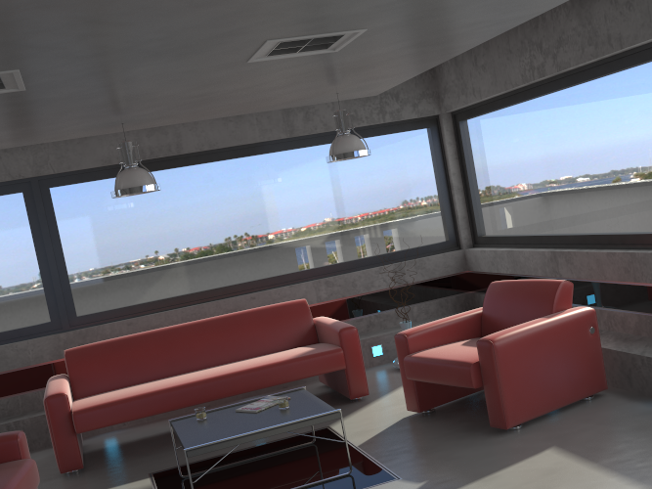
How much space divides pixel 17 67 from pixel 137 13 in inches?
38.1

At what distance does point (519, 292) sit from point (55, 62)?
384 cm

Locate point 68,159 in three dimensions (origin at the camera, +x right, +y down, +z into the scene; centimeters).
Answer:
(-243, -79, 839)

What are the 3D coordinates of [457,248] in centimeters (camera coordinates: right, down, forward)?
(146, 5, 955)

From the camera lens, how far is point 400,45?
5500 millimetres

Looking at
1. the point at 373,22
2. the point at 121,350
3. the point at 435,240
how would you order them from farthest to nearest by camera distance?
1. the point at 435,240
2. the point at 121,350
3. the point at 373,22

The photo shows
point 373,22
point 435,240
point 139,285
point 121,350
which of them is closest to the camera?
point 373,22

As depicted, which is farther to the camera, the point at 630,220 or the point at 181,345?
the point at 181,345

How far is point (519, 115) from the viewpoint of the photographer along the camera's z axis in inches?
322

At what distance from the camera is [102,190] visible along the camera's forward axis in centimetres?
861

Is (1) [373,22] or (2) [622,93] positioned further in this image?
(2) [622,93]

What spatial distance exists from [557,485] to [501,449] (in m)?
0.81

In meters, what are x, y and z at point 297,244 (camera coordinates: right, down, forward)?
(-0.29, 0.00, 9.14)

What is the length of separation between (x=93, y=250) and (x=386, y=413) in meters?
3.46

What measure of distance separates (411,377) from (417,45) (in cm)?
243

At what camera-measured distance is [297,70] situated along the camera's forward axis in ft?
19.1

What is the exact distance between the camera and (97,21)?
3.59 m

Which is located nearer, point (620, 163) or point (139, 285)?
point (620, 163)

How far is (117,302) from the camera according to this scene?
8.65 m

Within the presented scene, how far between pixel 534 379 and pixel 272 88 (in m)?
2.82

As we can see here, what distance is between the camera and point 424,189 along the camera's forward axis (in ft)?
31.3

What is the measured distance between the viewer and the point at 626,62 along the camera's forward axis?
21.1 feet

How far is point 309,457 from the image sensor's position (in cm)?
613
